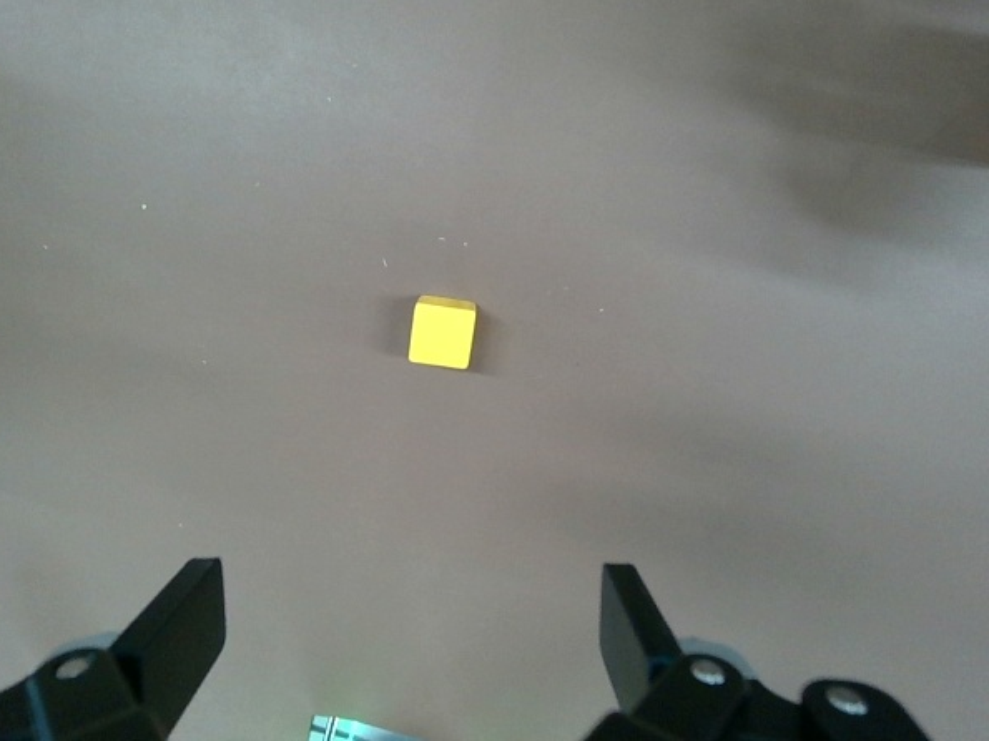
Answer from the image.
1. Point the gripper at the yellow block: going by the camera picture, up or down?
It has to go up to point at the yellow block.
2. What is the forward (approach-axis) distance from the jaw tips to the yellow block? Roughly is fine.
369 millimeters.
